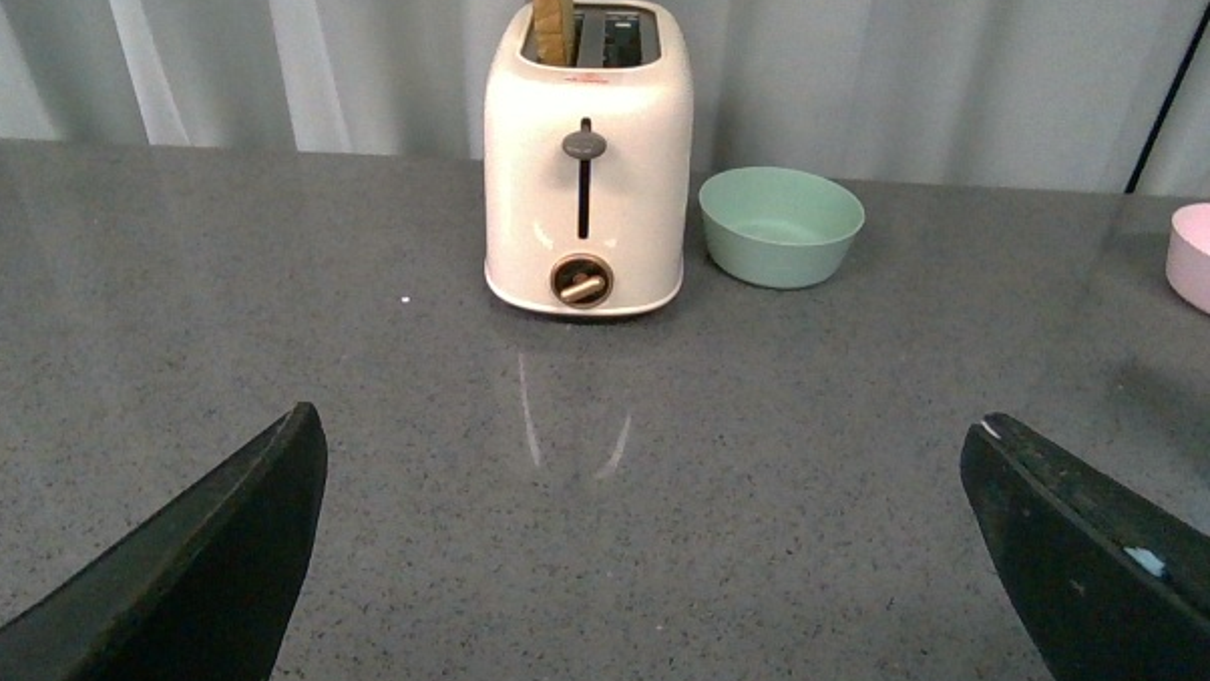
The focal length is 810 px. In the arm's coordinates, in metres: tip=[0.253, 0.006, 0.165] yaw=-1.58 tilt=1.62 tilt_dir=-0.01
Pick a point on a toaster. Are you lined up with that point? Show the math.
Toaster: at (587, 159)
Going straight down, the gripper lands: below the image
Gap right in the image: about 0.008 m
Gap up in the image: about 0.353 m
Image right, in the arm's axes = (cos(yaw), sin(yaw)) = (cos(-1.58), sin(-1.58)) = (-0.009, -1.000)
Image up, in the arm's axes = (-sin(yaw), cos(yaw)) = (1.000, -0.009)
Move = gap right * image right + gap up * image up = 0.008 * (-0.009, -1.000) + 0.353 * (1.000, -0.009) = (0.353, -0.011) m
New position = tip + move = (0.253, 0.006) + (0.353, -0.011) = (0.606, -0.005) m
Distance to move = sqrt(0.353^2 + (-0.011)^2) = 0.353 m
Lined up (within 0.02 m)? 0.353 >= 0.02, so no
